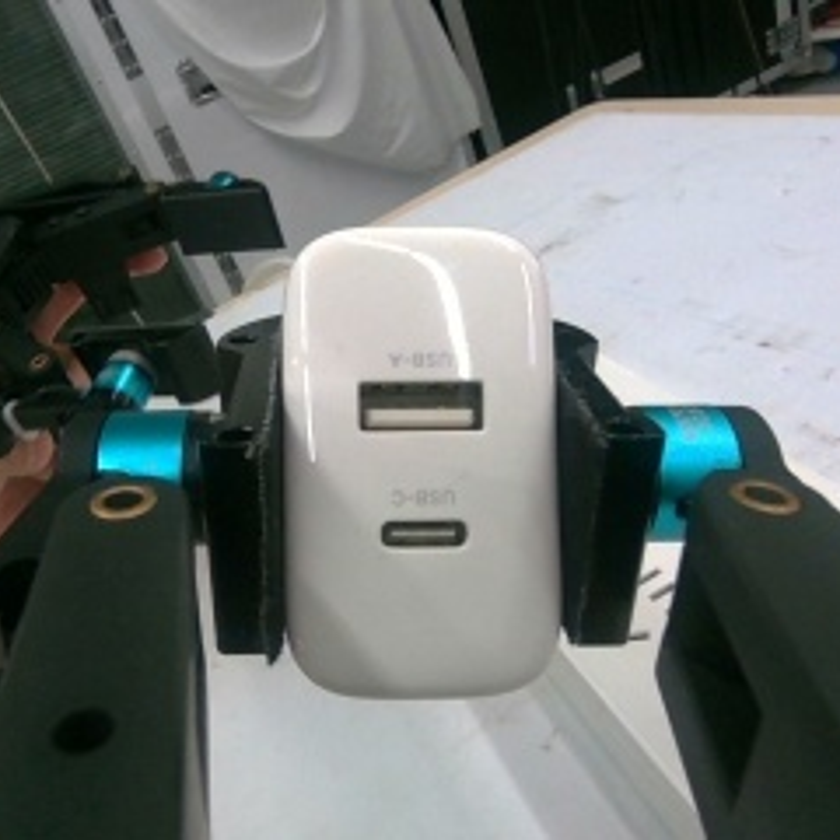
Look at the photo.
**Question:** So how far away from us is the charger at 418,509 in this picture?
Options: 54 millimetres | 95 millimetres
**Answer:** 95 millimetres

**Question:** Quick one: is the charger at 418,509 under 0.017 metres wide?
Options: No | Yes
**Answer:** No

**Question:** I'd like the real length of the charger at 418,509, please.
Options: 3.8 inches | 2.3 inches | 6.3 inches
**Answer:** 2.3 inches

